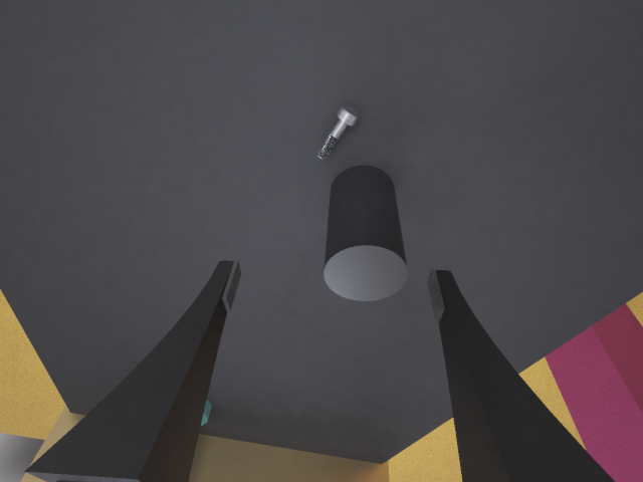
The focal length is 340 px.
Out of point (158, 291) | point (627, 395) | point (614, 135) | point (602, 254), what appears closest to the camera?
point (614, 135)

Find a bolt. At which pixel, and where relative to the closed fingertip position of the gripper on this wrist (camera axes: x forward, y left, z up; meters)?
(333, 138), offset (0.071, -0.002, 0.067)

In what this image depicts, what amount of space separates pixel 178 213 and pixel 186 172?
3.8 centimetres

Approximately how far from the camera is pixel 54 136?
0.210m

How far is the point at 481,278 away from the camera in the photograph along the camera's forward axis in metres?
0.271

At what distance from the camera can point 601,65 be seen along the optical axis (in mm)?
165

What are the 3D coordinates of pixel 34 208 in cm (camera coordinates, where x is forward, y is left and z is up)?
(25.1, 21.0, 2.4)

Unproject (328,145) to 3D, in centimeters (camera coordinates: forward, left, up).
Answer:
(19.4, -0.4, 5.4)

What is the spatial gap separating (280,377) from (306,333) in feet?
0.335

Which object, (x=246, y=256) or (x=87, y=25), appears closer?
(x=87, y=25)

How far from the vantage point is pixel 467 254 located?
255mm

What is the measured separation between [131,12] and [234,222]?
130 millimetres

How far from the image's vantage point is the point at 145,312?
0.334 metres

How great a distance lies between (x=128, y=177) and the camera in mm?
227

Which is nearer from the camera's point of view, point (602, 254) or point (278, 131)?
point (278, 131)

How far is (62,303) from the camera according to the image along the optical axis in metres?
0.333

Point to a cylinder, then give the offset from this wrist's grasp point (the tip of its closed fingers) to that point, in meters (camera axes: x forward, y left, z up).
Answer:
(364, 236), offset (0.042, -0.016, 0.013)

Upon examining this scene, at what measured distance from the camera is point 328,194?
226mm

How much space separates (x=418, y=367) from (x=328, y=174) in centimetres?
25.7
